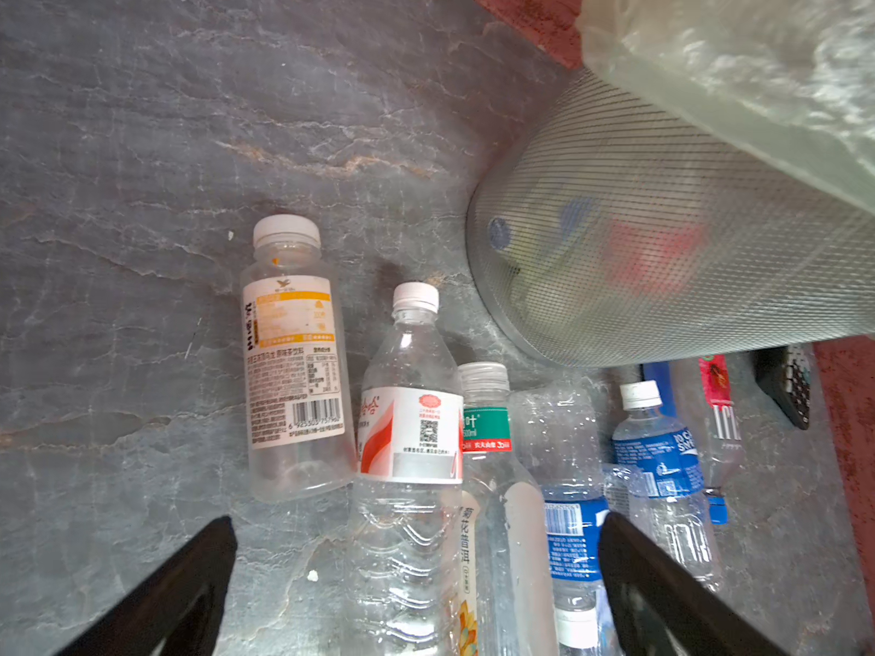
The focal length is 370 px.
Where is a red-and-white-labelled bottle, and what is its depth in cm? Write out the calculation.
Location: (409, 432)
Edges: (359, 468), (462, 471)
Apparent span = sqrt((462 - 359)**2 + (471 - 468)**2) = 103 px
Real span ~ 6.0 cm
Depth = focal length * real span / apparent span = 370 * 6.0 / 103 = 21.6 cm
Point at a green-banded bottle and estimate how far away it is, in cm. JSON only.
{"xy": [485, 425], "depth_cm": 25.1}
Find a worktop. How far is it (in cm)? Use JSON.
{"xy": [66, 285], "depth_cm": 20.4}
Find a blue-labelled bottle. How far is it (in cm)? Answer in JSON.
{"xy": [655, 455], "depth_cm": 31.3}
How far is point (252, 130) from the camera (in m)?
0.273
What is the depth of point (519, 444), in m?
0.273
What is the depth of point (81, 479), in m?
0.188
